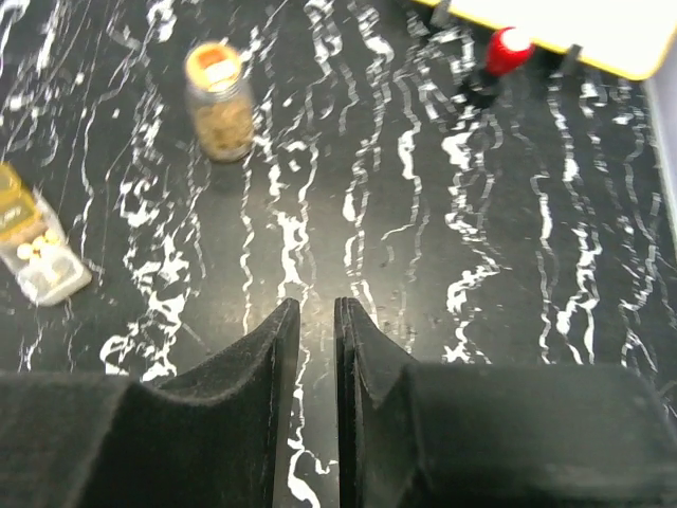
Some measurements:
**Question:** Need depth of the bottle near (217, 90) from the camera.
**Answer:** About 291 mm.

**Question:** what length is the bottle near (217, 90)
**Answer:** About 101 mm.

**Question:** check: width of the bottle near (217, 90) < 27 mm? True or false?
**Answer:** False.

